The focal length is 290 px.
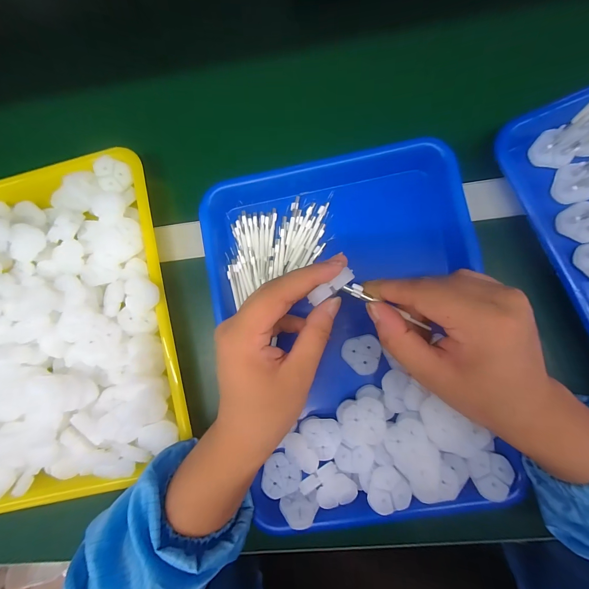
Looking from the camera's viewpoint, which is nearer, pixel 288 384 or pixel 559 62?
pixel 288 384

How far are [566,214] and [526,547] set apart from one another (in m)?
0.316

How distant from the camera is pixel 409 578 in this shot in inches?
10.85

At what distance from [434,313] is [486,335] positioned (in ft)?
0.096

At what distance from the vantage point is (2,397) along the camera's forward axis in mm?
287

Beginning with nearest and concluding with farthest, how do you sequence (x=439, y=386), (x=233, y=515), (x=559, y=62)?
1. (x=439, y=386)
2. (x=233, y=515)
3. (x=559, y=62)

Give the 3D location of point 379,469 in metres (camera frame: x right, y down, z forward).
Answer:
(0.074, 0.152, 0.256)

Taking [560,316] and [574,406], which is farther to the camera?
[560,316]

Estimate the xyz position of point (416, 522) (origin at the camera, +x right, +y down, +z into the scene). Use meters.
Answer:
(0.117, 0.218, 0.281)

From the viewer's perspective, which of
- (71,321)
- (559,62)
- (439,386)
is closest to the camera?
(439,386)

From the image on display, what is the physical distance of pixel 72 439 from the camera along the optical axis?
0.926ft

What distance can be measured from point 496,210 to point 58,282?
44.0cm

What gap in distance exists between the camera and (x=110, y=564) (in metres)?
0.210

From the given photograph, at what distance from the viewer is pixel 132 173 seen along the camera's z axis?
0.305 meters

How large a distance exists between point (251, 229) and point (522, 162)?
271 mm

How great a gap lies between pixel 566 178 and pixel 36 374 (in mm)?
527

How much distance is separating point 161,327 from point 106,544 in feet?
0.550

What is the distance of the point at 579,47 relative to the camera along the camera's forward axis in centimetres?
47.0

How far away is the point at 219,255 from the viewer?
0.295m

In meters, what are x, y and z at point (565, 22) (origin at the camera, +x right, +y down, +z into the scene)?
(0.430, -0.431, 0.468)

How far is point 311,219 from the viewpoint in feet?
0.984

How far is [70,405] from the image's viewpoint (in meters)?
0.275

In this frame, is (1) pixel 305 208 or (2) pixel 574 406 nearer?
(2) pixel 574 406
